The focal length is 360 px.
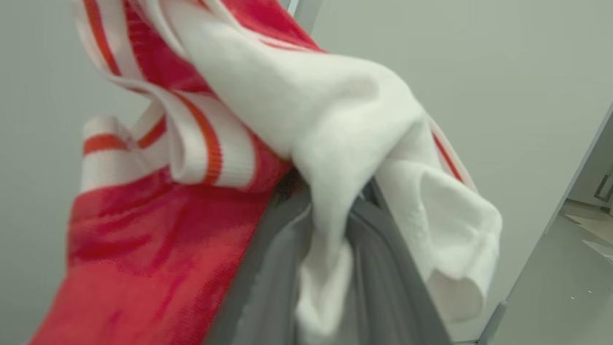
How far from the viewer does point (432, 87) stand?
2.394 feet

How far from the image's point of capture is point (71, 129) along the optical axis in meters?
0.532

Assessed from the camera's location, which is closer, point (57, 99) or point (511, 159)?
point (57, 99)

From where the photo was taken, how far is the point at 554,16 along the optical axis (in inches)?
30.07

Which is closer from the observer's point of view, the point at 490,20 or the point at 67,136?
the point at 67,136

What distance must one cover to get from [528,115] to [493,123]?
0.387ft

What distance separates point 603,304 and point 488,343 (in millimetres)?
1428

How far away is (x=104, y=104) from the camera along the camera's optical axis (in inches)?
20.86

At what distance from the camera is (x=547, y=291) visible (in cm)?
200.8

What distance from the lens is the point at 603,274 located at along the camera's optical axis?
2523mm

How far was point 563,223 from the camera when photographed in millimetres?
3535

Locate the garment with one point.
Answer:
[155,234]

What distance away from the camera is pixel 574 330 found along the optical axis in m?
1.704

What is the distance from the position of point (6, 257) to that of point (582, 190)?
17.027 feet

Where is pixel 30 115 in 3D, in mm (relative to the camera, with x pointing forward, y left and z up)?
(505, 400, 83)

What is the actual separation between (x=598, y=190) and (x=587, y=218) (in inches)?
18.04

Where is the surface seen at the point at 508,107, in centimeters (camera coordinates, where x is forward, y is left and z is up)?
(83.2, -48.8, 15.6)
